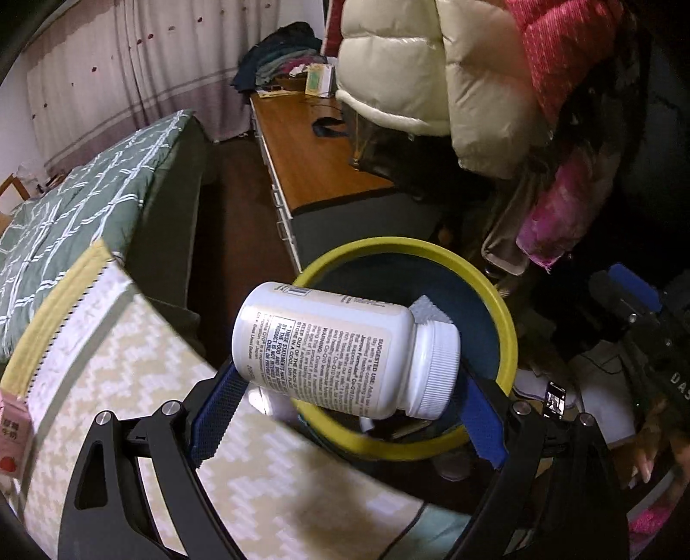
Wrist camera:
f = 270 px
yellow-rimmed bin position in the image	[509, 340]
the point at [130, 337] distance from viewpoint (meters)	0.170
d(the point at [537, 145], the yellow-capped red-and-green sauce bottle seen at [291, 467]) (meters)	yellow-capped red-and-green sauce bottle not found
